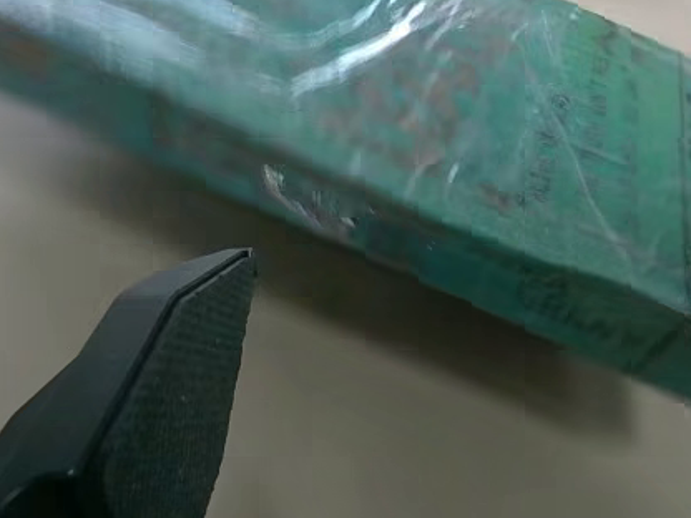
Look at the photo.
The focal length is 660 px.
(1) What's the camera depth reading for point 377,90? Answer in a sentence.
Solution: It's roughly 18.4 centimeters from the lens.
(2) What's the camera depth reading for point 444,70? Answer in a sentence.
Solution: It's roughly 20.3 centimeters from the lens.
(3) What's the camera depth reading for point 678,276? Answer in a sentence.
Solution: It's roughly 16.2 centimeters from the lens.
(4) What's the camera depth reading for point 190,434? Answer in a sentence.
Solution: It's roughly 8.0 centimeters from the lens.
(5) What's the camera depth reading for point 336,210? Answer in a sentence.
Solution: It's roughly 16.3 centimeters from the lens.
